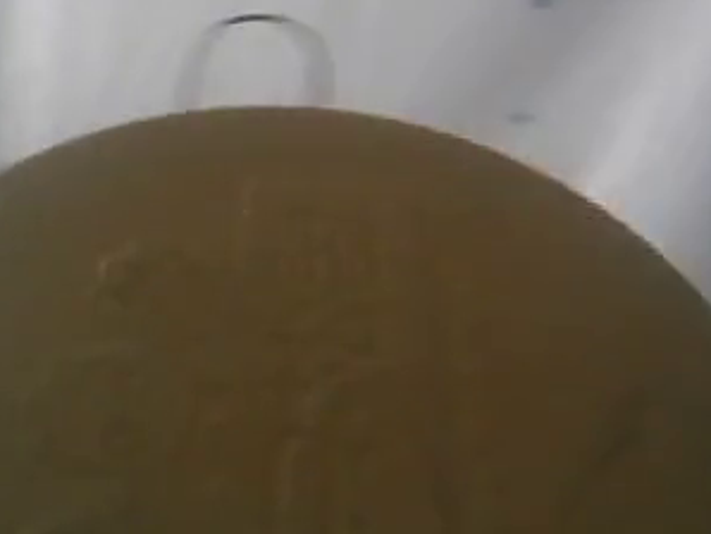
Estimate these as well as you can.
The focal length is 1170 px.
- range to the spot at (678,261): 73 cm
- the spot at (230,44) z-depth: 89 cm
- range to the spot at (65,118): 102 cm
